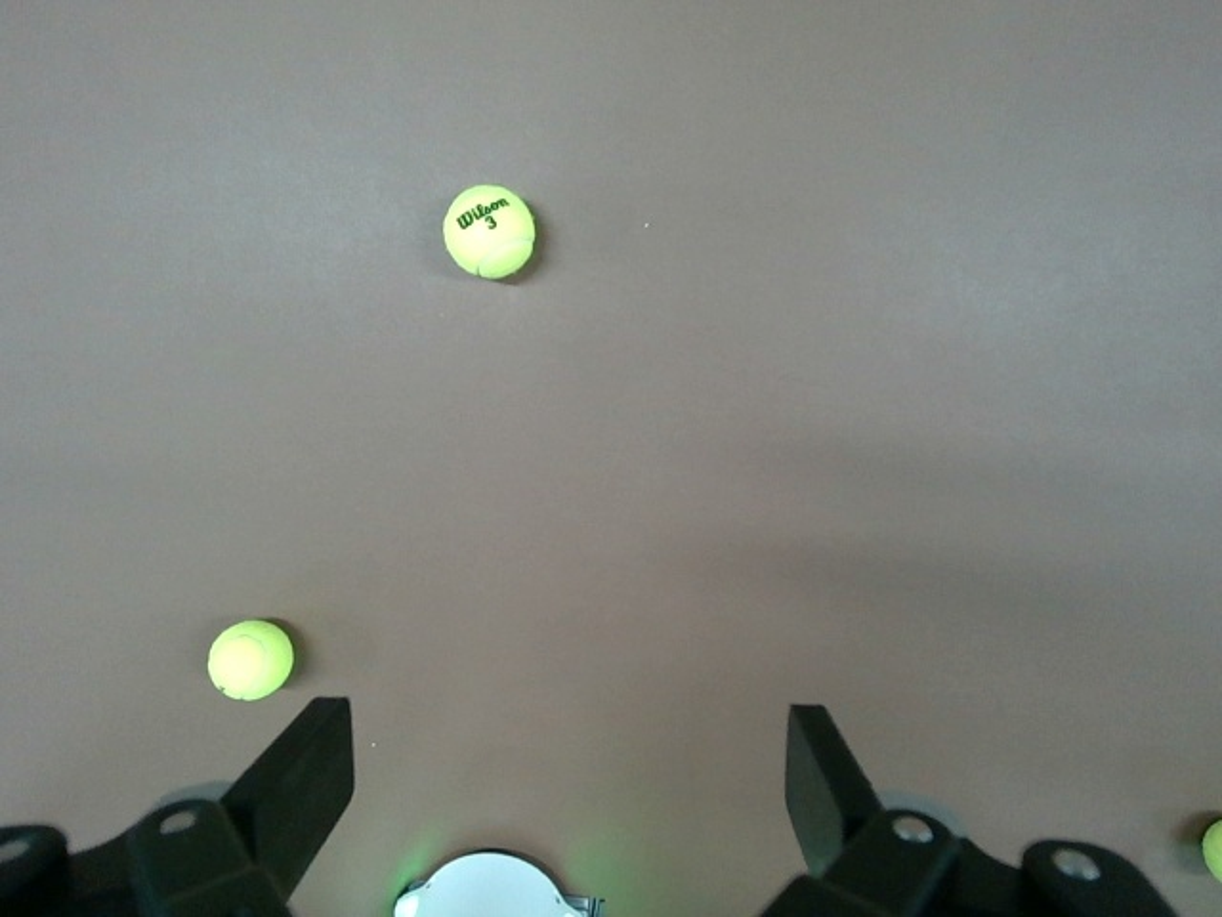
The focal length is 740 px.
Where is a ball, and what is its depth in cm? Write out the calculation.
Position in the image: (489, 224)
Edges: (443, 232), (535, 232)
Span in the image = 535 - 443 = 92 px
Physical span ≈ 6.8 cm
Depth = focal length * physical span / span in the image = 740 * 6.8 / 92 = 54.7 cm
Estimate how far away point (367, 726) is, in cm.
69.4
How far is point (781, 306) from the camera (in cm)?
61.3
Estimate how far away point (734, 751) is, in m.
0.695
